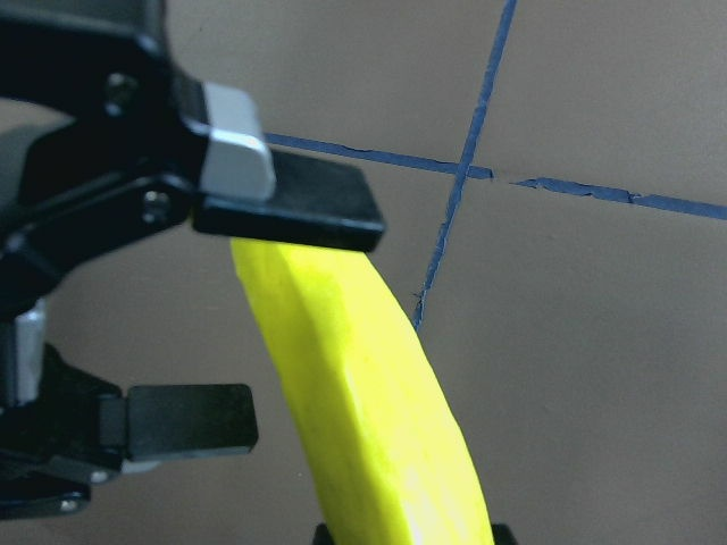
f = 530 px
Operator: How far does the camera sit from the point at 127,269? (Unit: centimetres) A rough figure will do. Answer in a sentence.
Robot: From the lens, the point at 127,269 is about 51 centimetres away.
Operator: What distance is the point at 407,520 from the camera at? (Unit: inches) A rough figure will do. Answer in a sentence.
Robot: From the viewpoint of this photo, the point at 407,520 is 4 inches away.
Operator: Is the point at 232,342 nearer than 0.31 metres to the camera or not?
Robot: No
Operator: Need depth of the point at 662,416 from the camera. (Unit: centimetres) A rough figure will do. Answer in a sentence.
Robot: Along the camera's viewing axis, the point at 662,416 is 34 centimetres out.
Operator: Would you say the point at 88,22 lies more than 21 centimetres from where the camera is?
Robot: No
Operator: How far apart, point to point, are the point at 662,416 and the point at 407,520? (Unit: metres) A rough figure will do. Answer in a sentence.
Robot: The straight-line distance between the point at 662,416 and the point at 407,520 is 0.30 metres.
